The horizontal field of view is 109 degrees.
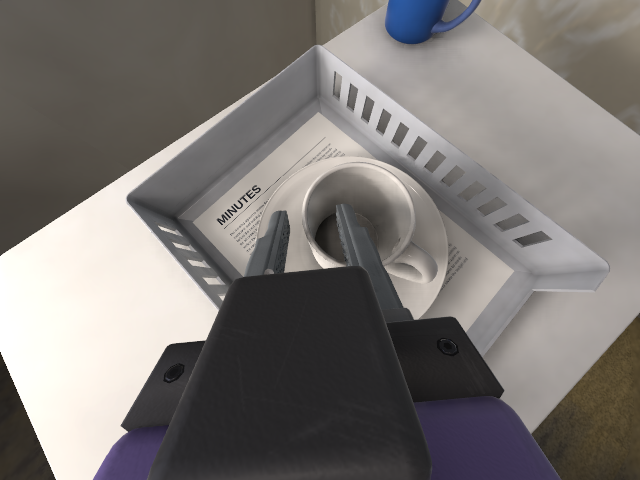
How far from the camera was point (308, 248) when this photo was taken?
25.0cm

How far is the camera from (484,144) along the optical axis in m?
0.29

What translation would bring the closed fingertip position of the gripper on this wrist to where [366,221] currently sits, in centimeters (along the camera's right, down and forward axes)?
(5.6, -0.4, 8.1)

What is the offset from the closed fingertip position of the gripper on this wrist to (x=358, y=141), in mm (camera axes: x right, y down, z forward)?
(54, -108, 119)

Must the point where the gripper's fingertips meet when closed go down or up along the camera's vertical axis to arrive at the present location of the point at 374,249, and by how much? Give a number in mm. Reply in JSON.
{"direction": "down", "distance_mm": 21}

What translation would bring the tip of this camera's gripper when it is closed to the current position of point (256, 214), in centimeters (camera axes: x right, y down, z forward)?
(-6.9, -1.3, 9.9)

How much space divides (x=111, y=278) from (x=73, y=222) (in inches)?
3.53

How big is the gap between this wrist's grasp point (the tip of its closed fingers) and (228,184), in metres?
0.16

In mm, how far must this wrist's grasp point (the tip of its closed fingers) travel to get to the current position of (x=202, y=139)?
149

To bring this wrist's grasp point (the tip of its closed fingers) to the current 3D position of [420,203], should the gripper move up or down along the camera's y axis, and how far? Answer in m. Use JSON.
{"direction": "up", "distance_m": 0.024}

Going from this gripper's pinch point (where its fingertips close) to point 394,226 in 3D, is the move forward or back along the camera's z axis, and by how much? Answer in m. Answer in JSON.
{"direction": "forward", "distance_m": 0.024}

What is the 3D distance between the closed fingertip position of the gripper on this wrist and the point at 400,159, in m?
0.17

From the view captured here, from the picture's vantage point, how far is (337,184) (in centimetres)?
18.8

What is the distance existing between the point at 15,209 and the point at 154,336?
930 millimetres

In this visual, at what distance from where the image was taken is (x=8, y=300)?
0.25 meters

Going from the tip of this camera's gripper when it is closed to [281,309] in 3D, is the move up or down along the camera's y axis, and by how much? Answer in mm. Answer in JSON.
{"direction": "down", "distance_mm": 29}

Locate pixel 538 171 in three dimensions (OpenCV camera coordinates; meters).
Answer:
(0.266, -0.084, 0.278)

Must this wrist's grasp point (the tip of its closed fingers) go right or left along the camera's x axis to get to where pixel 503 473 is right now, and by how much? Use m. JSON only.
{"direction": "right", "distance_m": 0.034}

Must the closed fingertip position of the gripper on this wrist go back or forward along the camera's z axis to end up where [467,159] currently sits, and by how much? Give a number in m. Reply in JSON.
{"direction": "forward", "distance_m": 0.045}

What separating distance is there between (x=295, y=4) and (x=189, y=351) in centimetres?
131.4
